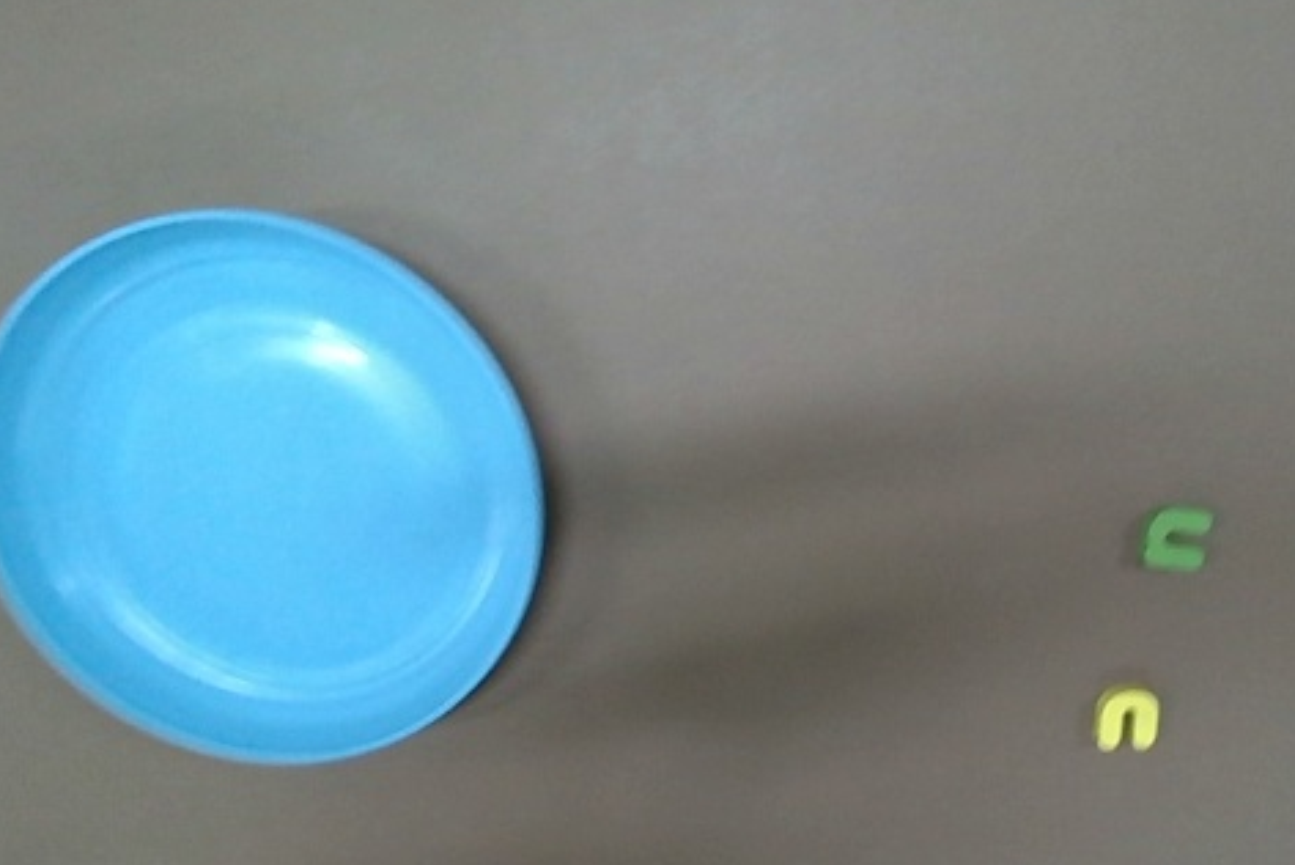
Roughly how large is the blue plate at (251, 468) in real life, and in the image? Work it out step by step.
Actual span ~ 19.7 cm
Opposite edges: (42, 275), (463, 697)
Span in the image = sqrt((463 - 42)**2 + (697 - 275)**2) = 596 px
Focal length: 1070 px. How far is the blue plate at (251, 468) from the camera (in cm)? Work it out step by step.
Depth = focal length * actual span / span in the image = 1070 * 19.7 / 596 = 35.4 cm
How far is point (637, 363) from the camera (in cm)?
38.6
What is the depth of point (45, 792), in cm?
42.4
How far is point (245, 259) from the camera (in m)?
0.360
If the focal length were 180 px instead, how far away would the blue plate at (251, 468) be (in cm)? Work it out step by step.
Depth = focal length * actual span / span in the image = 180 * 19.7 / 596 = 5.9 cm
